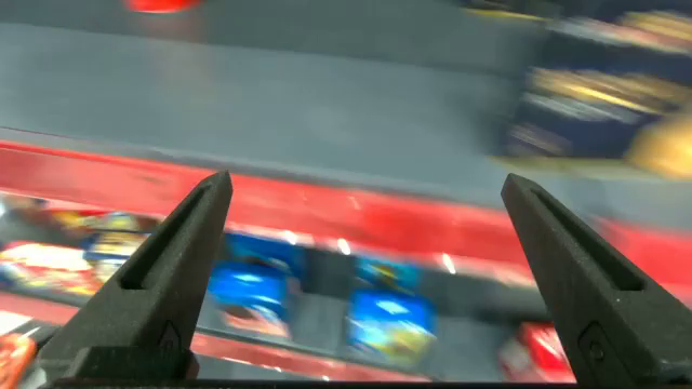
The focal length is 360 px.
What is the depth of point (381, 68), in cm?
29.0
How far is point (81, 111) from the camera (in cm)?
25.4
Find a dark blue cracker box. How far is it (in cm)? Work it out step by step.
Pixel: (393, 319)
Opposite edges: (351, 322), (433, 333)
Size in the image = sqrt((433 - 351)^2 + (333 - 322)^2) = 83 px
Physical size ≈ 10.3 cm
Distance from the camera = focal length * physical size / size in the image = 360 * 10.3 / 83 = 44.7 cm
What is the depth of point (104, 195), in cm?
24.2
